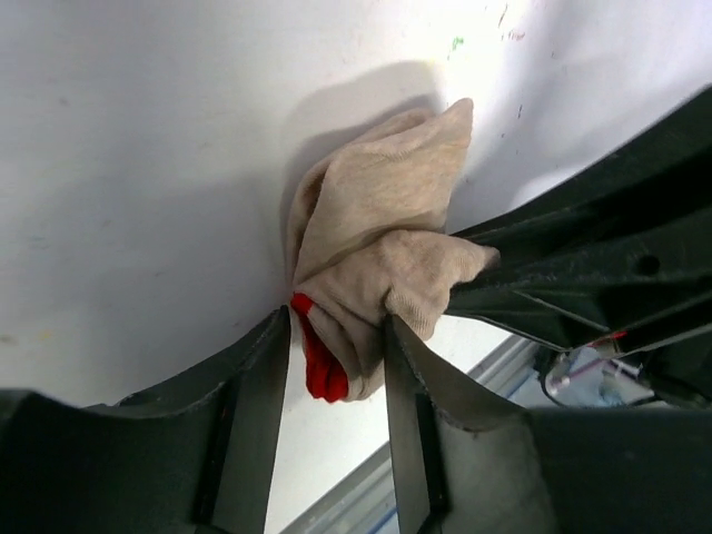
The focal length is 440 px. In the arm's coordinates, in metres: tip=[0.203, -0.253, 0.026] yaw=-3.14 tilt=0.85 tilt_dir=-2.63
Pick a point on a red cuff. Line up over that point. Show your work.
Red cuff: pixel (327, 381)
Going straight down, the gripper lands at: (337, 321)
Error right in the image ≈ -0.010 m
Error up in the image ≈ -0.017 m
Image right, in the arm's axes = (cos(yaw), sin(yaw)) = (cos(-3.14), sin(-3.14)) = (-1.000, -0.002)
Image up, in the arm's axes = (-sin(yaw), cos(yaw)) = (0.002, -1.000)
Move = error right × image right + error up × image up = -0.010 × (-1.000, -0.002) + (-0.017) × (0.002, -1.000) = (0.010, 0.017) m
New position = tip + move = (0.203, -0.253) + (0.010, 0.017) = (0.213, -0.236) m
Distance to move = √(0.010² + 0.017²) = 0.01972 m
Lined up already (within 0.02 m)? 0.01972 < 0.02, so yes
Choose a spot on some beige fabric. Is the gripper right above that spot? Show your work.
Beige fabric: pixel (369, 256)
Going straight down, the gripper lands at: (337, 321)
Error right in the image ≈ 0.016 m
Error up in the image ≈ 0.019 m
Image right, in the arm's axes = (cos(yaw), sin(yaw)) = (cos(-3.14), sin(-3.14)) = (-1.000, -0.002)
Image up, in the arm's axes = (-sin(yaw), cos(yaw)) = (0.002, -1.000)
Move = error right × image right + error up × image up = 0.016 × (-1.000, -0.002) + 0.019 × (0.002, -1.000) = (-0.016, -0.019) m
New position = tip + move = (0.203, -0.253) + (-0.016, -0.019) = (0.187, -0.272) m
Distance to move = √((-0.016)² + (-0.019)²) = 0.025 m
Lined up (within 0.02 m)? 0.025 ≥ 0.02, so no
